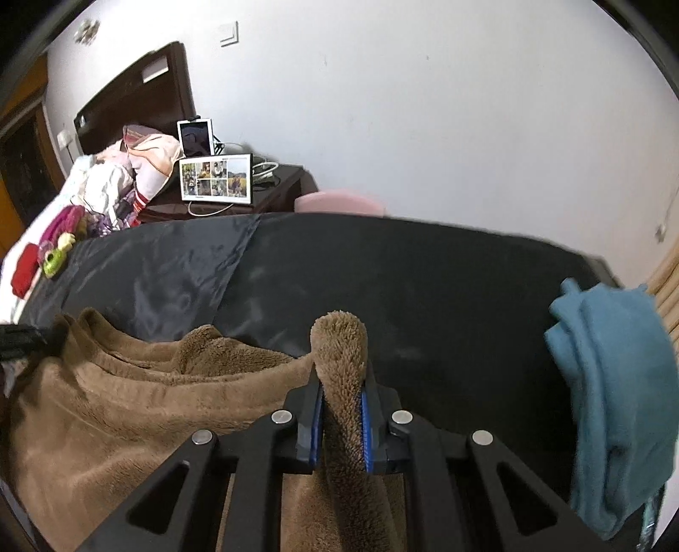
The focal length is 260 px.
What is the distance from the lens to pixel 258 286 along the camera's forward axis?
267mm

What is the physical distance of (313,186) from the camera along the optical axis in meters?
0.867

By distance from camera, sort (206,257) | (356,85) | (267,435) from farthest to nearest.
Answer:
(356,85), (206,257), (267,435)

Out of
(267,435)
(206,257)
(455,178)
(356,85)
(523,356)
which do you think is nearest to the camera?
(267,435)

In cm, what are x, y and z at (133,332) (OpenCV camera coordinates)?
(-23.9, 3.8, 22.5)

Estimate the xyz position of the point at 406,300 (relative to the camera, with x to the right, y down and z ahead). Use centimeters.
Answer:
(6.4, 0.1, 26.0)

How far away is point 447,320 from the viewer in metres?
0.246

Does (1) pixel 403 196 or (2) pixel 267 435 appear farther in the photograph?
(1) pixel 403 196

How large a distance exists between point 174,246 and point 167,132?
0.955 metres

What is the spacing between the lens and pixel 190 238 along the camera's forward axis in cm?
31.4

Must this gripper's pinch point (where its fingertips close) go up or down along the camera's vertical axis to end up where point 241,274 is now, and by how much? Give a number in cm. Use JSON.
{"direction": "up", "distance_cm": 6.3}

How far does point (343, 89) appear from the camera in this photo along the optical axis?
568mm

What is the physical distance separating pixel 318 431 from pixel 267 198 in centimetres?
72.3

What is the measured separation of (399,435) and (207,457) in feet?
0.184

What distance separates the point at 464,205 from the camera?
2.390 feet

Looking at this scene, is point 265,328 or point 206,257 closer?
point 265,328

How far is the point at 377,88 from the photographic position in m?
0.541

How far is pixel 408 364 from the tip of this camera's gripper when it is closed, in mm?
107

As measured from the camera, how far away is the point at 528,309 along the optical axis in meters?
0.255

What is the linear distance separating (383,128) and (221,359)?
73.3cm

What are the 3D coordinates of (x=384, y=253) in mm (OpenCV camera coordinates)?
(48, -53, 299)

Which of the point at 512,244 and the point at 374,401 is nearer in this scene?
the point at 374,401

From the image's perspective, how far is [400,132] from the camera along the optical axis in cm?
62.7

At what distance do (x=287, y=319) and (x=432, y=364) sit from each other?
139mm

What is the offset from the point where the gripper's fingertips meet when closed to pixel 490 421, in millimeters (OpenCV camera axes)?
(127, 70, 55)

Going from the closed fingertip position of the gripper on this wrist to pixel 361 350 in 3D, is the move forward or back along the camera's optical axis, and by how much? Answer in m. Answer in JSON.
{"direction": "back", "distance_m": 0.023}

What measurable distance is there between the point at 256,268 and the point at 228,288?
39 millimetres
